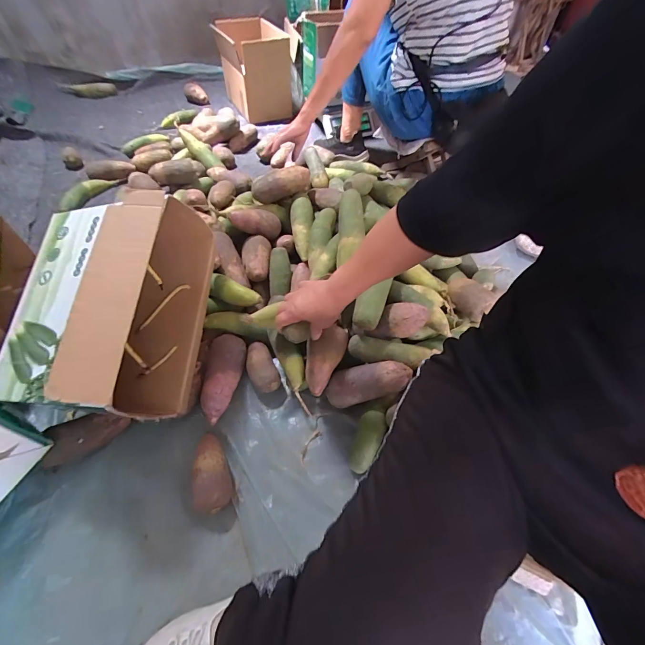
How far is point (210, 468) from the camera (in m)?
0.574
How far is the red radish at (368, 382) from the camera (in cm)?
65.2
